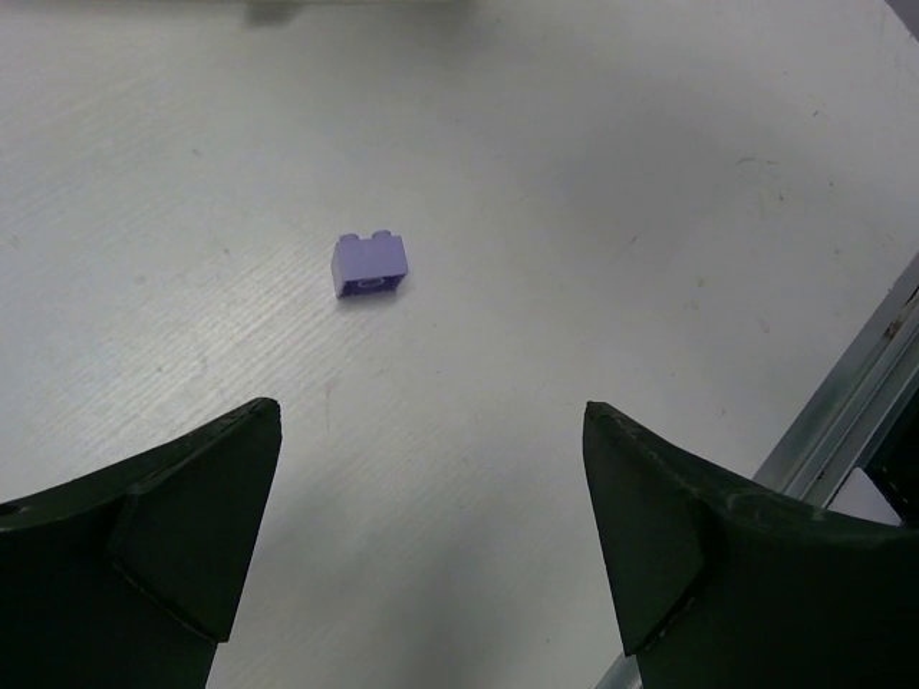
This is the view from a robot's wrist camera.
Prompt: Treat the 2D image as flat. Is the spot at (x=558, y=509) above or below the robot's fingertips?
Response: below

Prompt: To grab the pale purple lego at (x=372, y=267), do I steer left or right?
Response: left

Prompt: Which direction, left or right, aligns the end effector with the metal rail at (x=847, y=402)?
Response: right

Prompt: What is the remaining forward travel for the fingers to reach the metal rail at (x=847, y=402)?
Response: about 128 mm

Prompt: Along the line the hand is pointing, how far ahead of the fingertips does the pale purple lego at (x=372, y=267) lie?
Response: about 115 mm

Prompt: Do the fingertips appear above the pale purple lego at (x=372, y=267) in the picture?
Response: no

